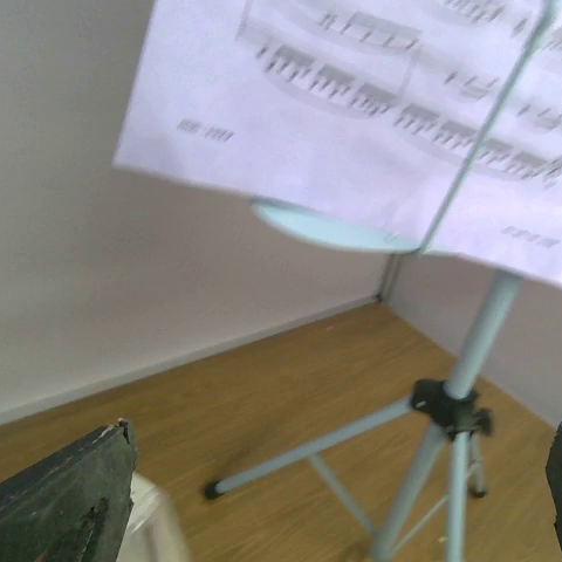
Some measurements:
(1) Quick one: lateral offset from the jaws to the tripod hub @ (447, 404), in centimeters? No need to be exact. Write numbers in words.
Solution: Nine centimetres right
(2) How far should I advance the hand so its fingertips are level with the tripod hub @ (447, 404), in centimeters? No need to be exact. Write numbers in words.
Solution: Twenty-three centimetres
